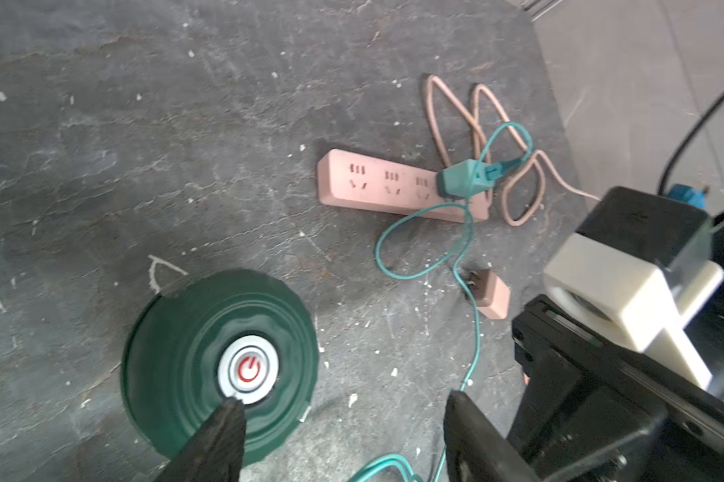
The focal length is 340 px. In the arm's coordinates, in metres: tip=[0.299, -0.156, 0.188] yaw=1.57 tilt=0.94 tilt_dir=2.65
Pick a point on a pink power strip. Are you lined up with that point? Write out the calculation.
Pink power strip: at (360, 183)
Where the gripper would land, going straight down: (267, 393)
Error right in the picture ≈ 0.109 m
Error up in the picture ≈ 0.153 m
Picture right, in the arm's axes = (cos(yaw), sin(yaw)) = (cos(1.57), sin(1.57)) = (0.001, 1.000)
Picture up, in the arm's axes = (-sin(yaw), cos(yaw)) = (-1.000, 0.001)
Move = error right * picture right + error up * picture up = 0.109 * (0.001, 1.000) + 0.153 * (-1.000, 0.001) = (-0.153, 0.109) m
Target = tip + move = (0.299, -0.156) + (-0.153, 0.109) = (0.146, -0.047) m
Distance to move = sqrt((-0.153)^2 + 0.109^2) = 0.188 m
Lined up (within 0.02 m)? 0.188 >= 0.02, so no
